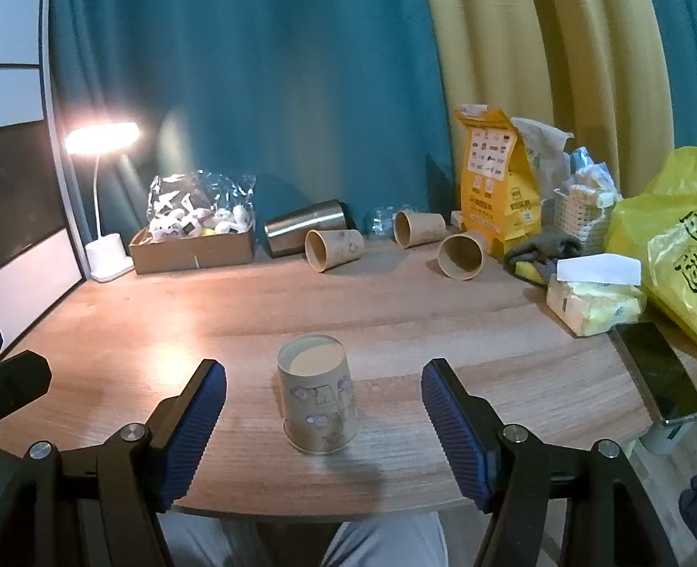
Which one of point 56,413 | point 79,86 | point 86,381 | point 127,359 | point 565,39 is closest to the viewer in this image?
point 56,413

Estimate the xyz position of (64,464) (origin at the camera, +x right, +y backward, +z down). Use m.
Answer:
(-0.072, -0.058, 0.049)

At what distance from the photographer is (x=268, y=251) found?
67.9cm

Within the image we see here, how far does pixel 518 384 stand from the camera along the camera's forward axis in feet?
1.024

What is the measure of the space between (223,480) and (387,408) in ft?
0.530

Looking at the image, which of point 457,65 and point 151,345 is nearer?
point 151,345

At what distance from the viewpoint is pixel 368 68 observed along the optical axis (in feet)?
1.928

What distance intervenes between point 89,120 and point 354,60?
0.559 m

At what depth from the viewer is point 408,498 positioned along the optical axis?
221mm

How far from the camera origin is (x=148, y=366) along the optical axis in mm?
366

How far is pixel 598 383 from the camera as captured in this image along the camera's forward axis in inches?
11.19

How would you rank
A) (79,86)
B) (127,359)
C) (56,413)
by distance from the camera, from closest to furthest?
(56,413)
(127,359)
(79,86)

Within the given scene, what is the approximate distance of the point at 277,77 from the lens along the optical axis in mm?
580

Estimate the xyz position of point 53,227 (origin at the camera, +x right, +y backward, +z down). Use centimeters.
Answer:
(-59.7, -50.6, -11.0)

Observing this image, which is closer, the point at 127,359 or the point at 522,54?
the point at 127,359

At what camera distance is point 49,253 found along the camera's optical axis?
1.613ft

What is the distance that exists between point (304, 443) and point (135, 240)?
57.8 cm

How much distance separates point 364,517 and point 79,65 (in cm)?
85.8

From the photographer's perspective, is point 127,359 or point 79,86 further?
point 79,86

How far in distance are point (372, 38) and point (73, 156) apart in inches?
26.94

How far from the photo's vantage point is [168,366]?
0.369 metres

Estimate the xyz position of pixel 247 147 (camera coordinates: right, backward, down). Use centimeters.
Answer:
(-20.3, -64.3, -27.7)

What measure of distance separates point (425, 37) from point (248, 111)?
39.8 cm
